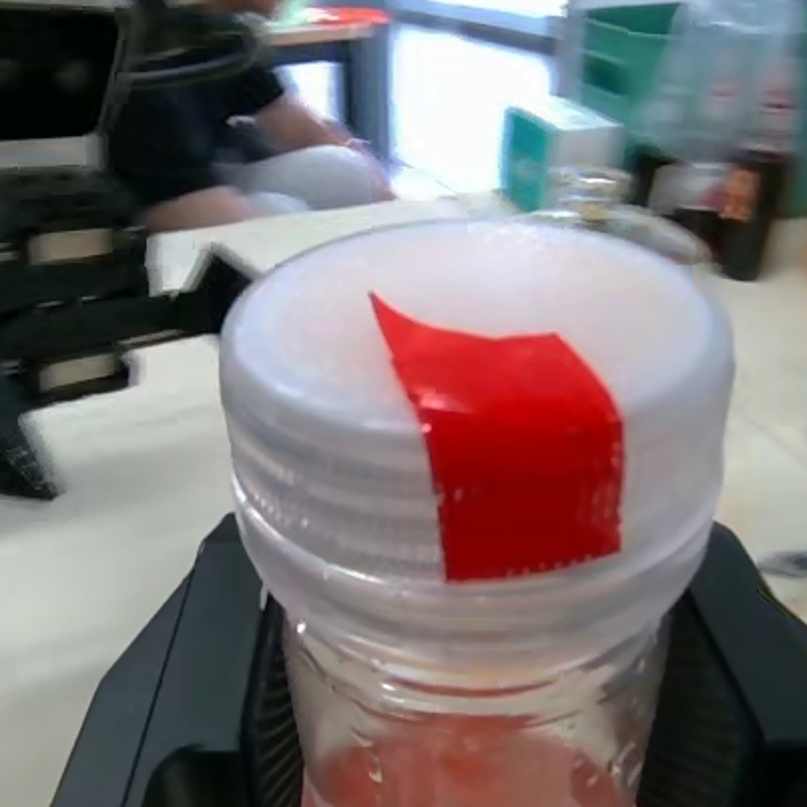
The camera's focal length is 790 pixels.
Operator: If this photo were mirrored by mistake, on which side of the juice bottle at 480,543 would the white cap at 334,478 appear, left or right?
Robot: Right
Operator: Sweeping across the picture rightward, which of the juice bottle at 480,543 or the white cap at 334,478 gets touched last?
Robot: The juice bottle
